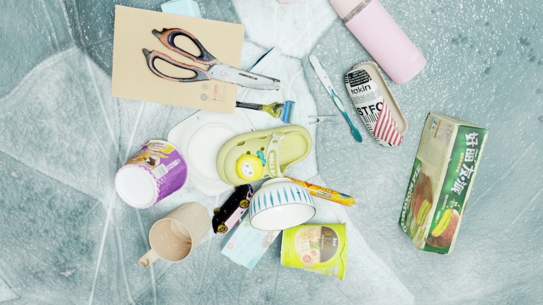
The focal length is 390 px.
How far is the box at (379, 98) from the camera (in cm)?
71.3
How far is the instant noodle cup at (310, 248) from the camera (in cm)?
76.0
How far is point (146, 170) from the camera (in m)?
0.657
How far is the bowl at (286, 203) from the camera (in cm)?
68.5
